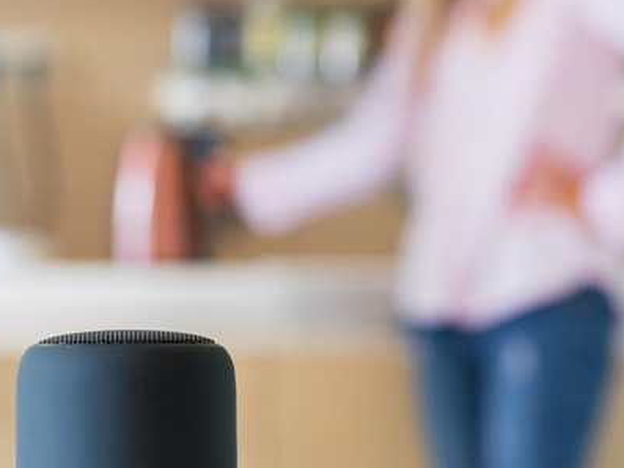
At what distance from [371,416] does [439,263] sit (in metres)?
0.44

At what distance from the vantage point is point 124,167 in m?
2.69

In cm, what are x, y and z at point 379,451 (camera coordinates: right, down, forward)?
(9, 31, 229)

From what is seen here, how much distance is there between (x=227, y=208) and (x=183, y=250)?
0.56 ft

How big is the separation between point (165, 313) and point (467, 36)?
65cm

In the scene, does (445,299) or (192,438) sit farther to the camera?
(445,299)

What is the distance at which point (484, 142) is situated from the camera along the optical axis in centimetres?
191

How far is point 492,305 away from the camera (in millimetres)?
1872

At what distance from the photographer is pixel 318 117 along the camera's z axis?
2.87 metres

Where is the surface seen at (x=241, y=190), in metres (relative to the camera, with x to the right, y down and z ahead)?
(-0.10, -0.06, 2.27)

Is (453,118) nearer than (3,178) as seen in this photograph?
Yes

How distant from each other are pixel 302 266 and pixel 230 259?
0.43ft

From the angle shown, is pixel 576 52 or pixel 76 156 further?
pixel 76 156

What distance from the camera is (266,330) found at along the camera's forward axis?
2315mm

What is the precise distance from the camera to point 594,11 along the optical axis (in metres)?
1.87

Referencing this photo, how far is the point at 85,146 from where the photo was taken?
2904 mm

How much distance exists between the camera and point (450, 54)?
1.98 m

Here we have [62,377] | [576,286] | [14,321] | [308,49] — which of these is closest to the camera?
[62,377]

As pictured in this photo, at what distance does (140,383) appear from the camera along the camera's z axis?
66 cm

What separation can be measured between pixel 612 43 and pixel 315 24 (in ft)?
3.08

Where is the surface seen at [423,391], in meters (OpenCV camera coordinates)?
(0.14, 0.20, 2.01)

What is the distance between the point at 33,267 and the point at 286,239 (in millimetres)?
643

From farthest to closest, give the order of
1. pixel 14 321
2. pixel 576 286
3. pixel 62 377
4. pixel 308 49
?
pixel 308 49
pixel 14 321
pixel 576 286
pixel 62 377
